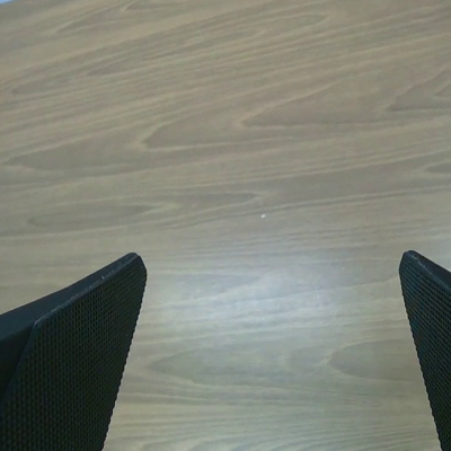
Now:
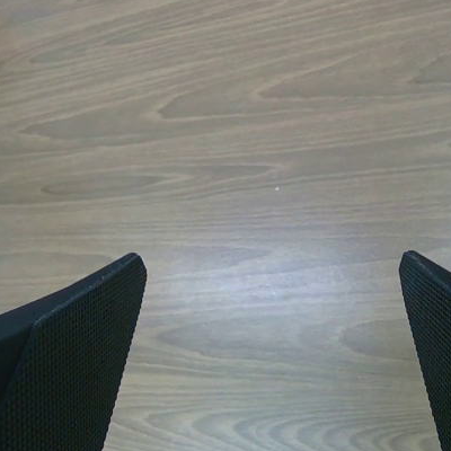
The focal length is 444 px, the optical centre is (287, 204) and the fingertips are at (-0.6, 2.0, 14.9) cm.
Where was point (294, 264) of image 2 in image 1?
[283, 289]
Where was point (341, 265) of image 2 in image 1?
[327, 289]
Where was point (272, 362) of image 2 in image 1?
[264, 387]
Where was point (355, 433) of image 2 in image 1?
out of view
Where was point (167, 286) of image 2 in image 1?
[158, 315]
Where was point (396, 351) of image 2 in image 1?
[384, 371]
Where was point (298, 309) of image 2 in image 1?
[287, 333]
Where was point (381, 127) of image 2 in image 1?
[362, 154]
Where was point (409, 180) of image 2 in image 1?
[391, 205]
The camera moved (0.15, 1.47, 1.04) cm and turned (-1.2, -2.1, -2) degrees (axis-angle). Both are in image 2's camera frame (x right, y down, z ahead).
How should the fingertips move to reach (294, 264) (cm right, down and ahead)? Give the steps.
Match in image 1: (283, 289)
Lens distortion: small
With the camera's turn undone = (283, 289) rotated by (1.2, 2.1, 2) degrees = (296, 280)
Shift in y = 280 - 264 = 16 px
Pixels from centre = 280 - 204 = 76 px
Depth = (focal length * move down - pixels from centre * move ahead) / shift = (444 * 1.47 - 76 * 1.04) / 16 = (652.68 - 79.04) / 16 = 573.64 / 16 = 35.9 cm
Right of the camera = (x - centre x) * depth / focal length = (294 - 287) * 35.9 / 444 = 0.6 cm
Down from the camera = (y - centre y) * depth / focal length = (264 - 204) * 35.9 / 444 = 4.9 cm
Offset = (right, down, depth) - fingertips = (0.6, 4.9, 35.9) - (-0.6, 2.0, 14.9) = (1.2, 2.9, 21.0) cm
Between the fingers? no
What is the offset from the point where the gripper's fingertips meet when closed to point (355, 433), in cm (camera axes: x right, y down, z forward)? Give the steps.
Match in image 1: out of view, so can't triangulate
Depth by eye ~ 30.8 cm
Right of the camera ~ 4.8 cm
Down from the camera ~ 16.1 cm
Offset = (right, down, depth) - fingertips = (4.8, 16.1, 30.8) - (-0.6, 2.0, 14.9) = (5.4, 14.1, 15.9) cm
Between the fingers? no
